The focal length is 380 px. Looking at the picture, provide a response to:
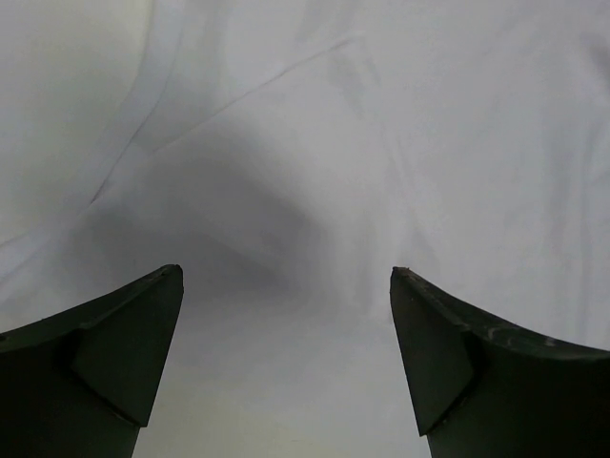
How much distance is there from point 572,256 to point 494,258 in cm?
6.3

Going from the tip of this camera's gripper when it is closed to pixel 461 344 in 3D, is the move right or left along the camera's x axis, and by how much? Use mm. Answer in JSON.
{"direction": "right", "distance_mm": 42}

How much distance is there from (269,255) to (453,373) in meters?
0.149

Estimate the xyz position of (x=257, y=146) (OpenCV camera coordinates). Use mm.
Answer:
(-22, -47, 206)

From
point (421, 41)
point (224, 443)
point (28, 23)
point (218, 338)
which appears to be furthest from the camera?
point (224, 443)

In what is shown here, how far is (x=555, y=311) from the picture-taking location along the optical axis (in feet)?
0.902

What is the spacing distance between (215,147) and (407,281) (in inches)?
5.02

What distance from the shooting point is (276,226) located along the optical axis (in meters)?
0.221

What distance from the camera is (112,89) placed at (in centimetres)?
18.6

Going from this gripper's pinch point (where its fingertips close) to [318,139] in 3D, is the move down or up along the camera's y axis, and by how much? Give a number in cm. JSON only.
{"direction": "up", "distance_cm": 6.9}

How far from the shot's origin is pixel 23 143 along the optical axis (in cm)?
18.7

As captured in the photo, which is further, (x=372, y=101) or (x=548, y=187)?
(x=548, y=187)

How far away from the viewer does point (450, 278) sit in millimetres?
251

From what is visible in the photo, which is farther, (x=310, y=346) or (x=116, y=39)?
(x=310, y=346)

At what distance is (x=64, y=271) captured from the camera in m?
0.208

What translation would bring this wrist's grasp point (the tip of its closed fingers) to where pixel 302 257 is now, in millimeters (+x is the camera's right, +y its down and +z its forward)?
(8, -2, 80)

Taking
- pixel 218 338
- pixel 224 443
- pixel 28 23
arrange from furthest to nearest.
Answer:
1. pixel 224 443
2. pixel 218 338
3. pixel 28 23

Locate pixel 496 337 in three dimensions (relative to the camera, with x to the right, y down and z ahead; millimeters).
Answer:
(42, 22, 78)

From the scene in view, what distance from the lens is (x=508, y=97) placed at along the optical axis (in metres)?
0.222

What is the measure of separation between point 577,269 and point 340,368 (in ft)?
0.607

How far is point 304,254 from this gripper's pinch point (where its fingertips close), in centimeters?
8.0

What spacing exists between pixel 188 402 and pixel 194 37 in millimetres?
218

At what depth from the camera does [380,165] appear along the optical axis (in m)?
0.221

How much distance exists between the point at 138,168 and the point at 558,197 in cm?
26.3

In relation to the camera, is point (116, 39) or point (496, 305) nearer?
point (116, 39)

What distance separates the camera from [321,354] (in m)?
0.251

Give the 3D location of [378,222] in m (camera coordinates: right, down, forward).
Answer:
(0.050, -0.006, 0.231)
